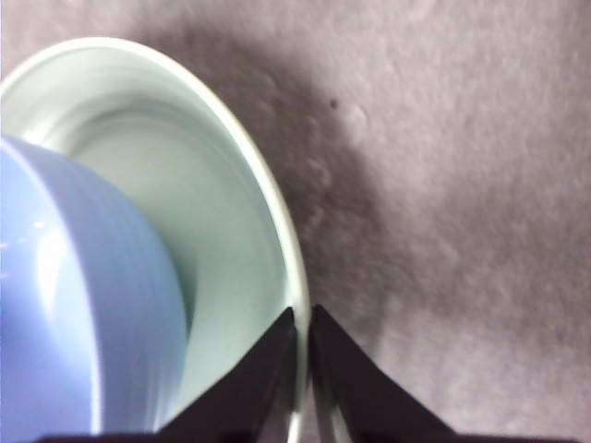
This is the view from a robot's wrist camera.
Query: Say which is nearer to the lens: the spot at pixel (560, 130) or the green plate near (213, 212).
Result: spot at pixel (560, 130)
